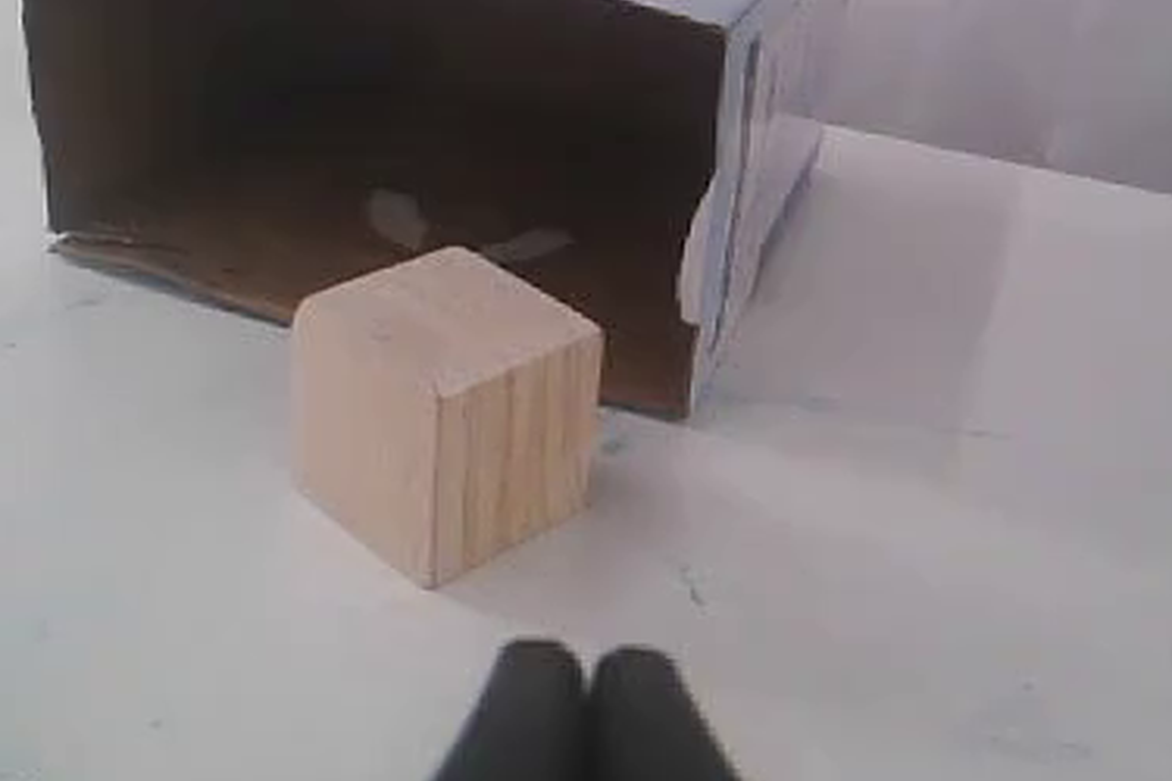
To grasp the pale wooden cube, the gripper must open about 8.4 centimeters.
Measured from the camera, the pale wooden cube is 37.9 centimeters away.
